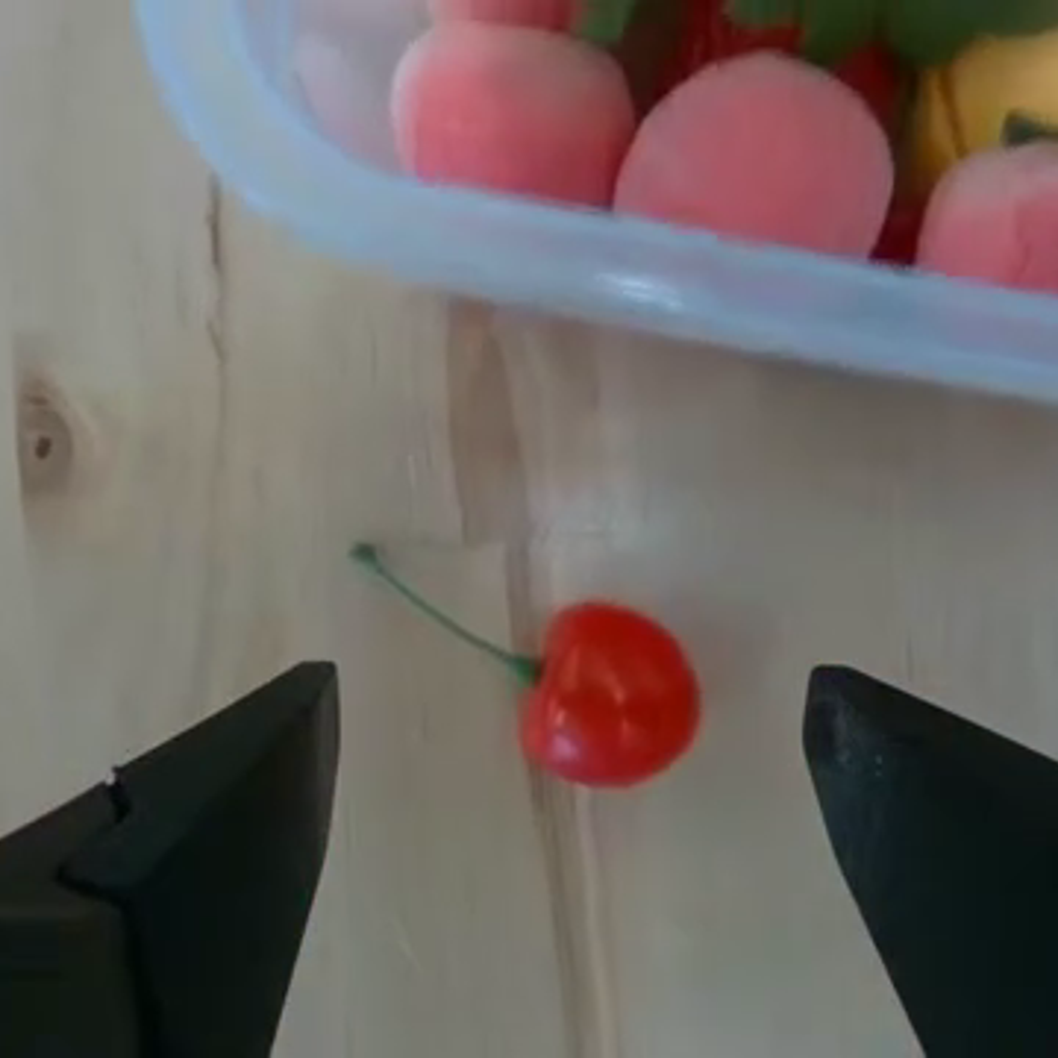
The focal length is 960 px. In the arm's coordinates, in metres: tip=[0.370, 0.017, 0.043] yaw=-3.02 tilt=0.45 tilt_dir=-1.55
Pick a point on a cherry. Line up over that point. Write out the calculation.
Cherry: at (609, 695)
Where the gripper would land: (560, 692)
Offset right in the picture ≈ 0.006 m
Offset up in the picture ≈ 0.000 m
Picture right, in the arm's axes = (cos(yaw), sin(yaw)) = (cos(-3.02), sin(-3.02)) = (-0.993, -0.121)
Picture up, in the arm's axes = (-sin(yaw), cos(yaw)) = (0.121, -0.993)
Move = offset right * picture right + offset up * picture up = 0.006 * (-0.993, -0.121) + 0.000 * (0.121, -0.993) = (-0.006, -0.001) m
Target = tip + move = (0.370, 0.017) + (-0.006, -0.001) = (0.364, 0.016) m
Distance to move = sqrt((-0.006)^2 + (-0.001)^2) = 0.006 m
Lined up before moving (within 0.02 m)? 0.006 < 0.02, so yes
